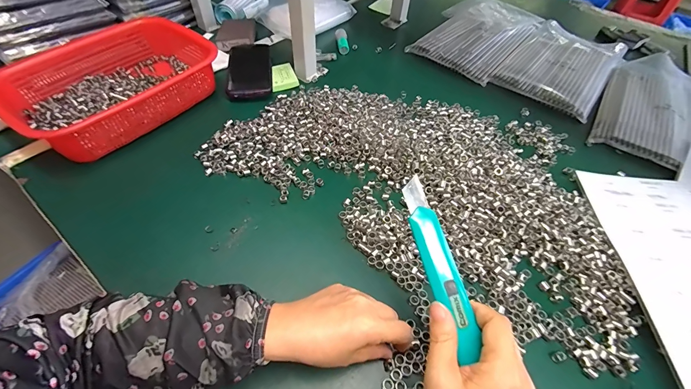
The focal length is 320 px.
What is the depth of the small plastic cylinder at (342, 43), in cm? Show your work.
Edges: (339, 28), (345, 54)
Actual size parallel to the image plane ≈ 5.7 cm
Size in the image = √((345 - 339)² + (54 - 28)²) = 27 px
Distance = focal length × actual size / size in the image = 320 × 5.7 / 27 = 67.6 cm
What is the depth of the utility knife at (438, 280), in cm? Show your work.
Edges: (409, 181), (475, 363)
Actual size parallel to the image plane ≈ 15.6 cm
Size in the image = √((475 - 409)² + (363 - 181)²) = 194 px
Distance = focal length × actual size / size in the image = 320 × 15.6 / 194 = 25.7 cm
